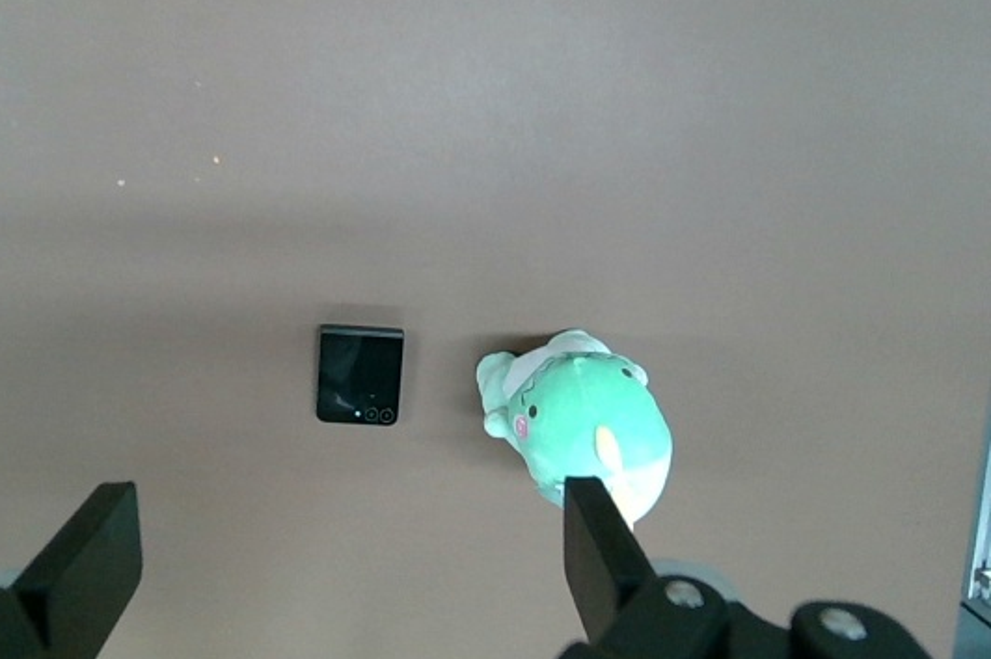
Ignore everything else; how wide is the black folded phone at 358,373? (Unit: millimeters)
71 mm
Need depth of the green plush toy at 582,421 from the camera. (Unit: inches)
17.6 in
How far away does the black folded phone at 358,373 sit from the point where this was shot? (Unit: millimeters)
610 mm
